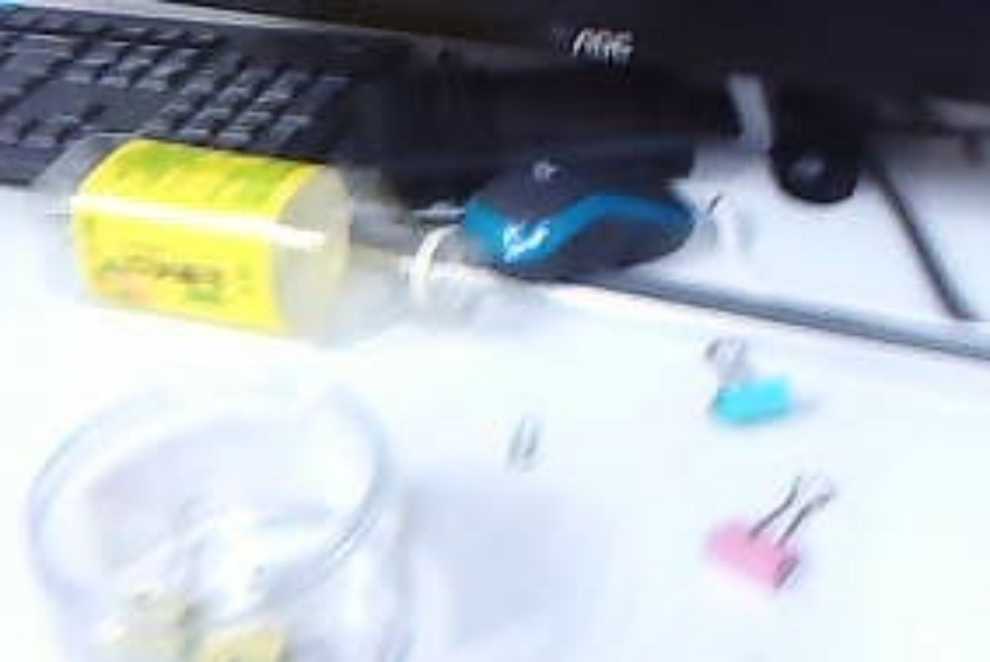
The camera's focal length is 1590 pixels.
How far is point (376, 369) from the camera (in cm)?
59.3
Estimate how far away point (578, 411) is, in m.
0.57
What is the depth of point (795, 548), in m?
0.51
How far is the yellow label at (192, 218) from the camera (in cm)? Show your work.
Actual span ~ 6.4 cm
Opposite edges: (178, 314), (203, 147)
Span in pixels = sqrt((203 - 178)**2 + (314 - 147)**2) = 169 px
Distance from the camera = focal length * actual span / span in pixels = 1590 * 6.4 / 169 = 60.2 cm
